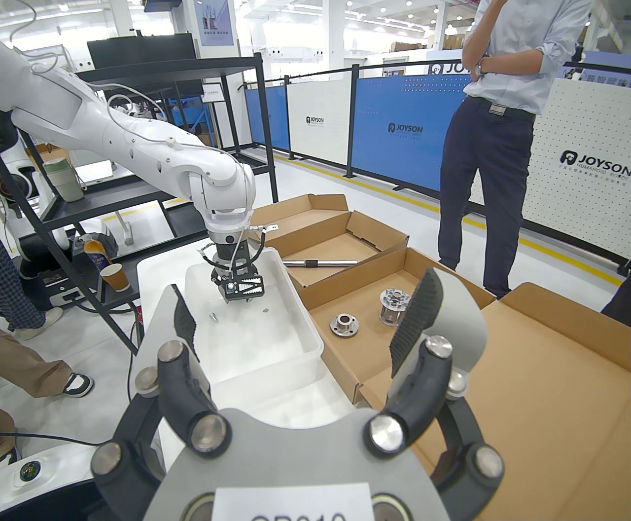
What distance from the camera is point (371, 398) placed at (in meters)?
0.284

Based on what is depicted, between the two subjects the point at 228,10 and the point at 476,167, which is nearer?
the point at 476,167

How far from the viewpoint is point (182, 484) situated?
0.049 m

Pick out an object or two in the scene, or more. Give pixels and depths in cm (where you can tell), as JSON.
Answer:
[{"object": "black rack", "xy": [222, 66], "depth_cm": 70.5}, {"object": "paper cup", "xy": [114, 278], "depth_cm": 88.1}, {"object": "lidded green mug", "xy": [61, 179], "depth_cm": 74.7}, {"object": "white pegboard", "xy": [577, 108]}]

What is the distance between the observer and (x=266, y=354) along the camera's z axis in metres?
0.414

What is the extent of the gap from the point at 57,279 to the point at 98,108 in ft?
4.710

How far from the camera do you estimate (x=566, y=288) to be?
50.24 inches

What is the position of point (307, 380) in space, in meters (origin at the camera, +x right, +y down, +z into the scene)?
(-0.003, 0.194, 0.372)

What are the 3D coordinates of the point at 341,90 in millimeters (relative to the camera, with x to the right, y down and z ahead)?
(353, -1849, 2532)

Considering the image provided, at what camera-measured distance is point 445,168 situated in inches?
40.97

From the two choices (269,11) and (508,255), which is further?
(269,11)

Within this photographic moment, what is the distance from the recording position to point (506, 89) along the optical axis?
2.432ft

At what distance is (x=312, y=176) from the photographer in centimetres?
310.5

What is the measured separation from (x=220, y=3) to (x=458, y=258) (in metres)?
3.459

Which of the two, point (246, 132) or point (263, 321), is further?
point (246, 132)

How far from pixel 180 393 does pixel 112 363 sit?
54.58 inches

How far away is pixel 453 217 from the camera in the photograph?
113.2 centimetres

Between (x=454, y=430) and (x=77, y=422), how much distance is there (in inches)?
52.87
